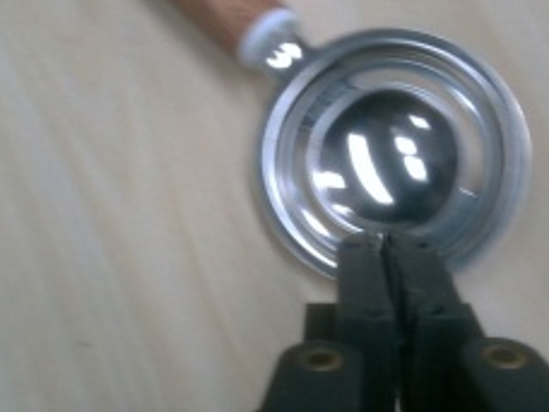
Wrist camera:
**Question:** I want to know how far the spot at x=538, y=232 is from the camera.
A. 6 inches
B. 9 inches
**Answer:** A.

**Question:** I want to know how far the spot at x=184, y=208 is from the camera.
A. 30 inches
B. 18 inches
C. 6 inches
D. 10 inches
**Answer:** C.

**Question:** I want to know how far the spot at x=535, y=386 is from the camera. Roughly is fine.
**Answer:** 2 inches

**Question:** I want to know how far the spot at x=540, y=340 is from the camera.
A. 1 inch
B. 3 inches
C. 6 inches
D. 11 inches
**Answer:** C.

